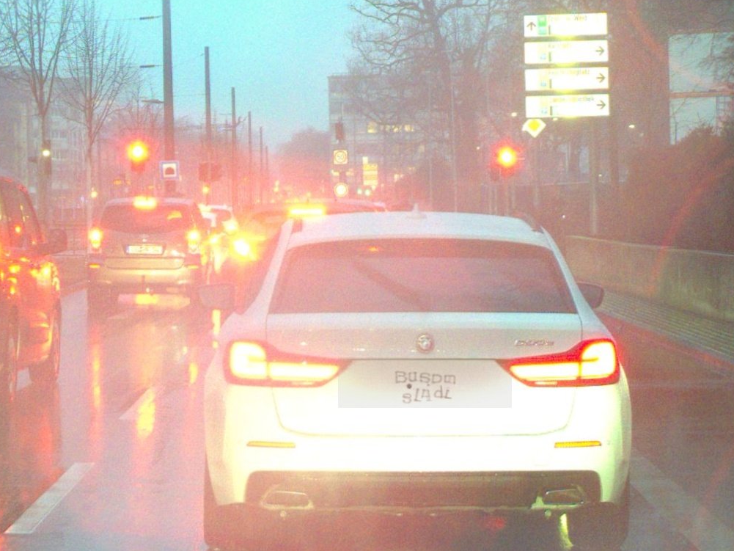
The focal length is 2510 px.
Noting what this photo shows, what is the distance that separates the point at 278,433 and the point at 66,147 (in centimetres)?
786

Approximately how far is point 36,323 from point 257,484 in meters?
7.76

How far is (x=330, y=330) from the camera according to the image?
9.97 m

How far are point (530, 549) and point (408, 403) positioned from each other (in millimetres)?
747

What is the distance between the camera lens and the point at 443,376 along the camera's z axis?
32.7 feet

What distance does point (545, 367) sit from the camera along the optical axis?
9997mm

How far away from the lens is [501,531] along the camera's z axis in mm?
9961

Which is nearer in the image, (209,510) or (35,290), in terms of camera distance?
(209,510)

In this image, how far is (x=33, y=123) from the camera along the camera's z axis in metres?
17.4

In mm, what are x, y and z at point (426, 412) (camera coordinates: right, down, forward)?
(235, 539, 9971)

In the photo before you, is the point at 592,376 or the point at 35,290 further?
the point at 35,290

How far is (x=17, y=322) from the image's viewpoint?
1748 centimetres

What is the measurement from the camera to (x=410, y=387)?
998 cm

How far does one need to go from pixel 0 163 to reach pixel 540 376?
8.25 metres

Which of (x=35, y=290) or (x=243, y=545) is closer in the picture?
(x=243, y=545)

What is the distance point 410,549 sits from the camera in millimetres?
9886

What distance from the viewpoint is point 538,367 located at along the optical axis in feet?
32.8

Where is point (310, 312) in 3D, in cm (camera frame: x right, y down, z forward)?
(-22, 15, 997)

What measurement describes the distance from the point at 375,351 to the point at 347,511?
2.09 feet

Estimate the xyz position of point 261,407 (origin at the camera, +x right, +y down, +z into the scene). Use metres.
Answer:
(-0.42, 0.52, 9.99)

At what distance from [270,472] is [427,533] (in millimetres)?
669
